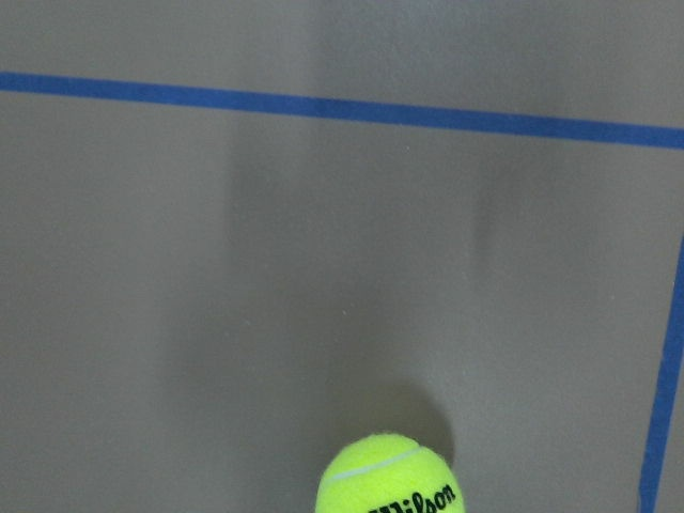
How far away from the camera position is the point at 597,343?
253 mm

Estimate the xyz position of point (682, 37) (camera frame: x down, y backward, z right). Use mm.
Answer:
(-105, -237, 165)

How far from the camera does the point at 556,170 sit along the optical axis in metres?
0.247

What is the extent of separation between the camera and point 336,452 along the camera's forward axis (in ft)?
0.885

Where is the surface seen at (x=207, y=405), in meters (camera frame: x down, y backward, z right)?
(0.084, -0.273, -0.074)

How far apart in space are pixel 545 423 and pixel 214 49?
26.1cm

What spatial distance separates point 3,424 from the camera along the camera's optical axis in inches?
11.19

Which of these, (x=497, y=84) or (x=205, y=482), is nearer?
(x=497, y=84)

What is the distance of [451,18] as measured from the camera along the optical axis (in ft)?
0.804

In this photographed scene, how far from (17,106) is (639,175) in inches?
12.88

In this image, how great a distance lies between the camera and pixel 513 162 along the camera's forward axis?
0.249 m

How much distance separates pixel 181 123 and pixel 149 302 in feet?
0.324

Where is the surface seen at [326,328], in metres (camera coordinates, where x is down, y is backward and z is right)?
(0.040, -0.264, -0.008)

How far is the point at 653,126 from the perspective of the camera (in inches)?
9.52

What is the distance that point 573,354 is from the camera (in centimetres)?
25.5

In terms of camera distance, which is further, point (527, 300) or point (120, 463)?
point (120, 463)

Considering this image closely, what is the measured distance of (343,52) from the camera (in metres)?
0.250

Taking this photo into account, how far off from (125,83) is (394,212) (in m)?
0.158

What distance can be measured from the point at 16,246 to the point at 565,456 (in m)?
0.320

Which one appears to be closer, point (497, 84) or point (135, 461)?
point (497, 84)

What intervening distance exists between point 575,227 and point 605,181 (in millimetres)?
27
